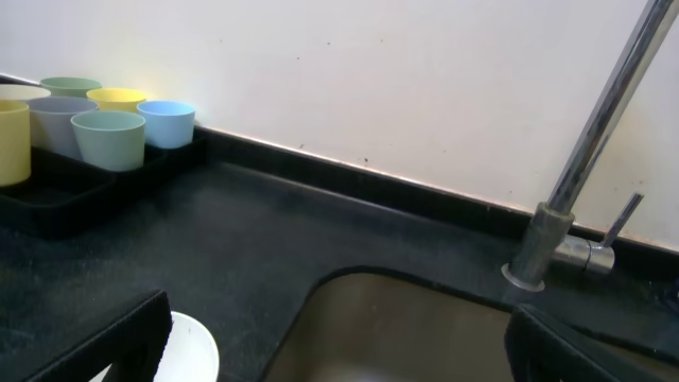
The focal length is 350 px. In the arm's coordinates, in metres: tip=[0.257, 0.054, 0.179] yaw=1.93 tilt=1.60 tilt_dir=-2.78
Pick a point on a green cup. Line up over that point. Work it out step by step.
Green cup: at (104, 136)
Spot straight below the gripper: below the picture
Error right in the picture ≈ -0.259 m
Error up in the picture ≈ 0.299 m
Picture right, in the arm's axes = (cos(yaw), sin(yaw)) = (cos(1.93), sin(1.93)) = (-0.352, 0.936)
Picture up, in the arm's axes = (-sin(yaw), cos(yaw)) = (-0.936, -0.352)
Move = error right · picture right + error up · picture up = -0.259 · (-0.352, 0.936) + 0.299 · (-0.936, -0.352) = (-0.189, -0.348) m
New position = tip + move = (0.257, 0.054) + (-0.189, -0.348) = (0.068, -0.294) m
Distance to move = √((-0.189)² + (-0.348)²) = 0.396 m
Lined up before moving (within 0.02 m)? 0.396 ≥ 0.02, so no
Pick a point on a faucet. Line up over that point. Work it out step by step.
Faucet: at (550, 245)
Spot straight below the gripper: below the picture
Error right in the picture ≈ 0.238 m
Error up in the picture ≈ 0.230 m
Picture right, in the arm's axes = (cos(yaw), sin(yaw)) = (cos(1.93), sin(1.93)) = (-0.352, 0.936)
Picture up, in the arm's axes = (-sin(yaw), cos(yaw)) = (-0.936, -0.352)
Move = error right · picture right + error up · picture up = 0.238 · (-0.352, 0.936) + 0.230 · (-0.936, -0.352) = (-0.299, 0.142) m
New position = tip + move = (0.257, 0.054) + (-0.299, 0.142) = (-0.042, 0.196) m
Distance to move = √((-0.299)² + 0.142²) = 0.331 m
Lined up before moving (within 0.02 m)? 0.331 ≥ 0.02, so no
